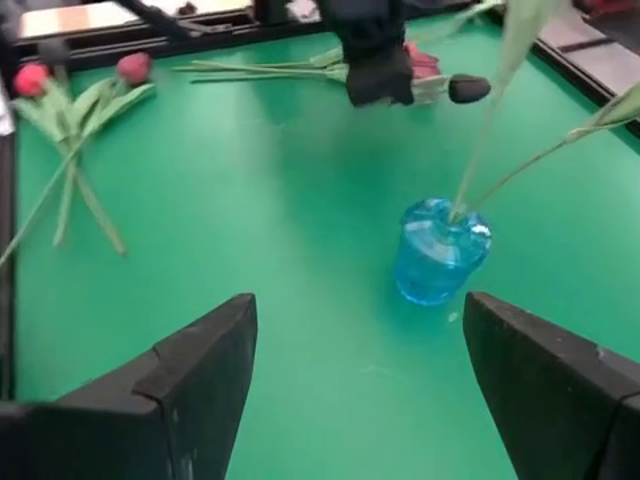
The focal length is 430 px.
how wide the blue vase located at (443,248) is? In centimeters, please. 5.8 centimeters
